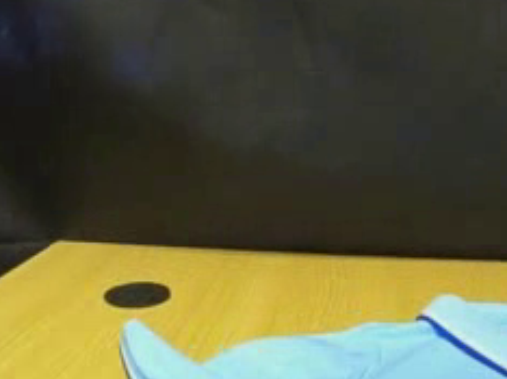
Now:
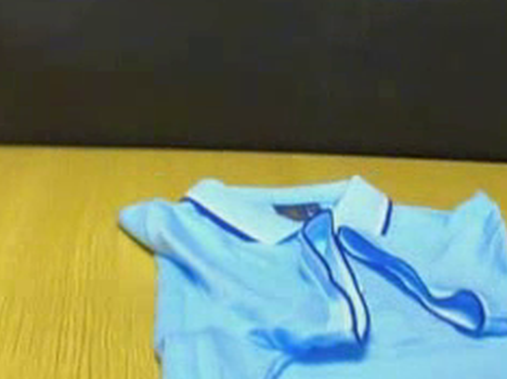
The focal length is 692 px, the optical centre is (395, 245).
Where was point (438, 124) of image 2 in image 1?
out of view
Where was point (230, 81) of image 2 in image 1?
[474, 182]
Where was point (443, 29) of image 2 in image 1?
out of view
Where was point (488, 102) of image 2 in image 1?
out of view
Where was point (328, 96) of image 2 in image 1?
out of view
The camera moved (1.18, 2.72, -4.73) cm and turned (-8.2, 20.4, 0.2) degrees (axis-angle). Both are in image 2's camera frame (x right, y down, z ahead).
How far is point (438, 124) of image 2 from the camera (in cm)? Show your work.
In image 1: out of view, so can't triangulate
Estimated depth ≈ 72.9 cm
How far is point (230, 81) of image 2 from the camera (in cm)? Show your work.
In image 1: (474, 182)
Lens distortion: too large to triangulate
Estimated depth ≈ 63.6 cm
